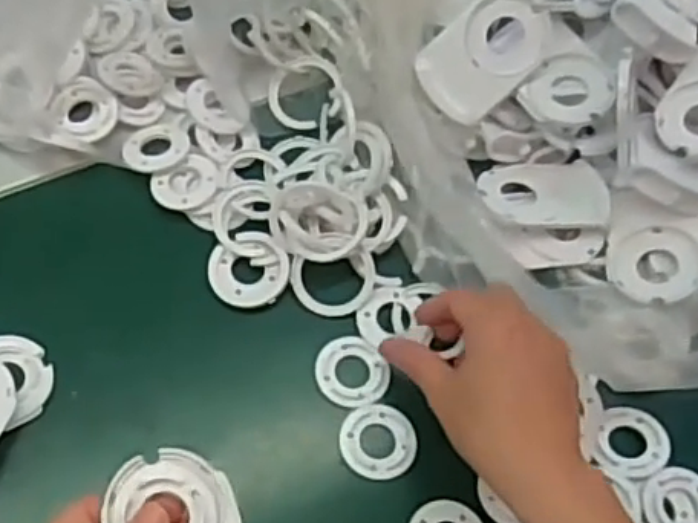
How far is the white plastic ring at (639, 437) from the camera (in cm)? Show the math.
Edges: (596, 443), (671, 443)
True span ≈ 4.4 cm
Apparent span = 671 - 596 = 75 px
Focal length ≈ 870 px
Depth = focal length · true span / apparent span = 870 · 4.4 / 75 = 51.0 cm
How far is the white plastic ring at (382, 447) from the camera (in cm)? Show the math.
Edges: (338, 442), (417, 442)
True span ≈ 4.7 cm
Apparent span = 417 - 338 = 79 px
Depth = focal length · true span / apparent span = 870 · 4.7 / 79 = 51.8 cm
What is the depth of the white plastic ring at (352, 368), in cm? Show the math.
Edges: (314, 372), (391, 372)
True span ≈ 4.7 cm
Apparent span = 391 - 314 = 77 px
Depth = focal length · true span / apparent span = 870 · 4.7 / 77 = 53.1 cm
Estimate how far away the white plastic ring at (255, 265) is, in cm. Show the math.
Edges: (207, 271), (289, 271)
True span ≈ 5.2 cm
Apparent span = 289 - 207 = 82 px
Depth = focal length · true span / apparent span = 870 · 5.2 / 82 = 55.2 cm
